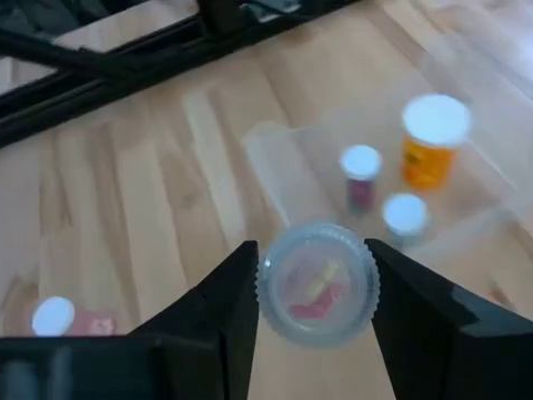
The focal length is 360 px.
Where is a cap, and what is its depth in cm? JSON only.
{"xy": [53, 317], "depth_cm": 23.8}
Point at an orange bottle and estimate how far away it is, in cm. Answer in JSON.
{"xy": [435, 115], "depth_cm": 24.7}
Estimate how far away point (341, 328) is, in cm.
8.3
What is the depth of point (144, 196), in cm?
34.9
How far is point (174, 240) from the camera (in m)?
0.319
